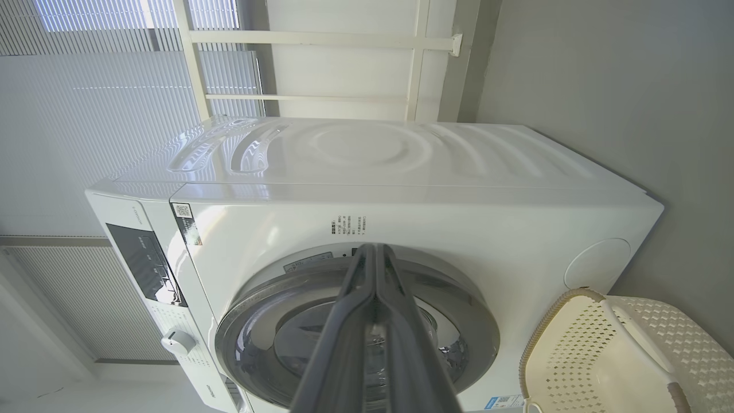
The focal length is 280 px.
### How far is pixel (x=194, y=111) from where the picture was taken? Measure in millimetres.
roughly 1051 mm

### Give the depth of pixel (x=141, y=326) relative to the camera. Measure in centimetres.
roughly 156.5 cm

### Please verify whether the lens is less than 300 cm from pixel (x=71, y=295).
yep

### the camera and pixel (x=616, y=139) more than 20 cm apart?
yep

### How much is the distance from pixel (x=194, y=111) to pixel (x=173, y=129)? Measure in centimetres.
roughly 12.3 cm

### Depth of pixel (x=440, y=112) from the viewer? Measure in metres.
roughly 1.088 m

